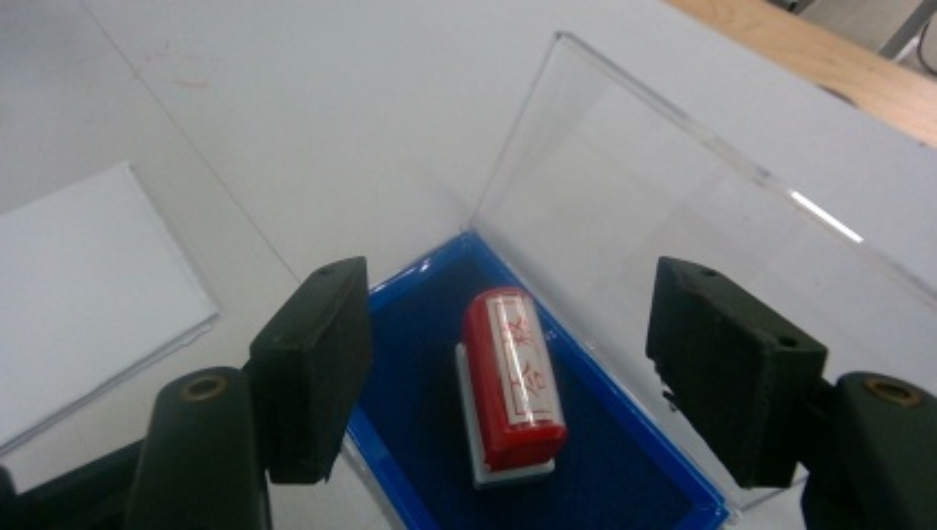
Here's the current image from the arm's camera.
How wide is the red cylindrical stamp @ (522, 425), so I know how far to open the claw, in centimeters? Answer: Around 2.3 centimetres.
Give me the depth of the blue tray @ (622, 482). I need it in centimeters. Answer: Around 15.1 centimetres.
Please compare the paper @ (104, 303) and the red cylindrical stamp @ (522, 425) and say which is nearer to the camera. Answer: The red cylindrical stamp.
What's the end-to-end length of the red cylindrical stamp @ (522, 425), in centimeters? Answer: Around 5.0 centimetres.
